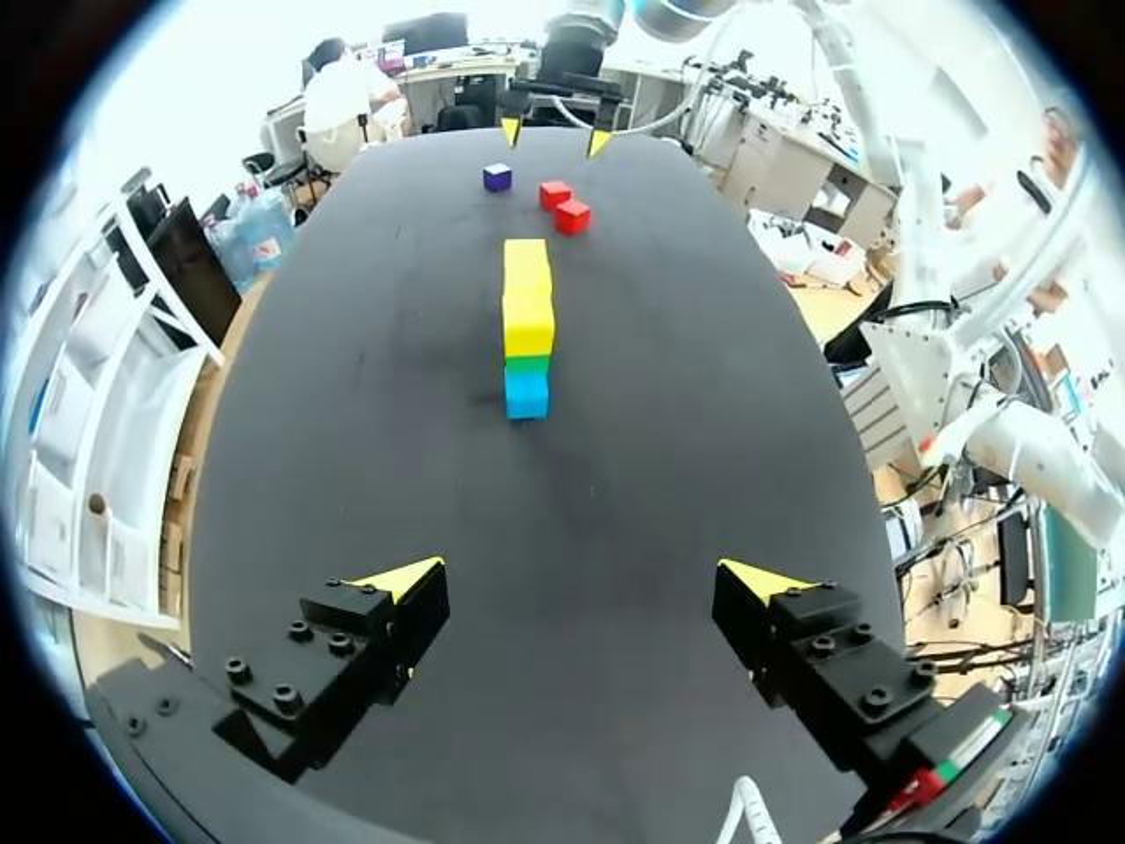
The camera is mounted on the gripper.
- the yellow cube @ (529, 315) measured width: 31 mm.
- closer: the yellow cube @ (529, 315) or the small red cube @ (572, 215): The yellow cube.
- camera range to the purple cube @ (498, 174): 413 mm.
